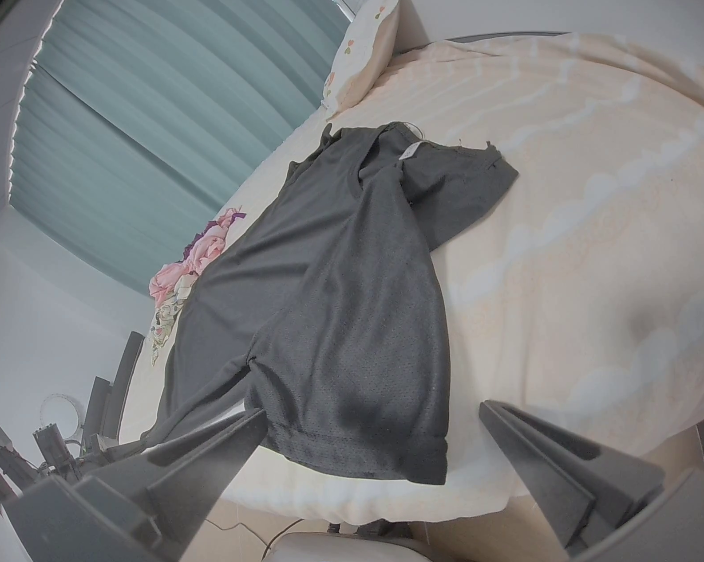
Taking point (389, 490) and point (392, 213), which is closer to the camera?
point (389, 490)

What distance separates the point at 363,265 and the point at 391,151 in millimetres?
164

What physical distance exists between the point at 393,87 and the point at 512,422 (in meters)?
0.630

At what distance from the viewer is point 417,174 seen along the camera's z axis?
0.166 meters

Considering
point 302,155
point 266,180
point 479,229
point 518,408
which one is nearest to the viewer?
point 518,408

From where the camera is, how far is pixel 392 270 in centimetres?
12.4

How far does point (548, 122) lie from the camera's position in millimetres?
119

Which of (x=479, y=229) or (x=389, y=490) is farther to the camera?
(x=479, y=229)

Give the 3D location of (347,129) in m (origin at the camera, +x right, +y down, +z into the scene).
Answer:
(-0.010, -0.250, 0.343)

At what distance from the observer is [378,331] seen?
0.111 metres

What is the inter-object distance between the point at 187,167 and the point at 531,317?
6.781ft

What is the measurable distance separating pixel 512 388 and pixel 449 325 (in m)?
0.039

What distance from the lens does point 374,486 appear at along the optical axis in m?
0.085

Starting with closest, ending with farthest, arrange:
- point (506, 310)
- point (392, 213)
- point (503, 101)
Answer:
point (506, 310)
point (392, 213)
point (503, 101)

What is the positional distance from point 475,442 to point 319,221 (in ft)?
0.740

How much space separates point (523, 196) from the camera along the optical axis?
0.352 ft

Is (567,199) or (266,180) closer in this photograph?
(567,199)

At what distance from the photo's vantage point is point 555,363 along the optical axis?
0.065m

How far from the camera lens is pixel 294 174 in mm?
385

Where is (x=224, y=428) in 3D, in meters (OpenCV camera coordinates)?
(-0.047, 0.052, 0.067)

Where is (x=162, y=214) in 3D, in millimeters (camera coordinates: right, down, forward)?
(-1588, -574, 1593)

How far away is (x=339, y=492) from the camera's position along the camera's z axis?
0.094 m

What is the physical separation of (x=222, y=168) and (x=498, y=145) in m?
1.884
